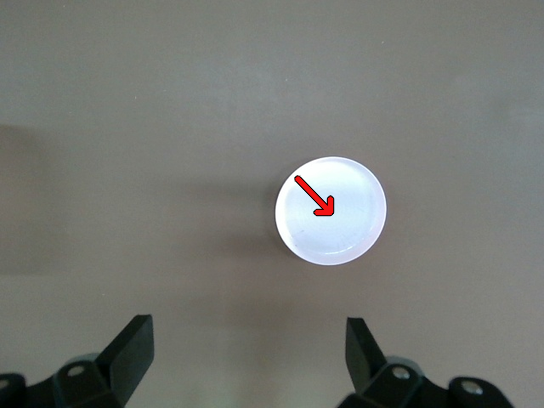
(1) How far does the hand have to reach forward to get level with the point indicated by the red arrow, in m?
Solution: roughly 0.402 metres
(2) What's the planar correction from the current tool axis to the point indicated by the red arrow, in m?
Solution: 0.110 metres to the right, 0.002 metres up
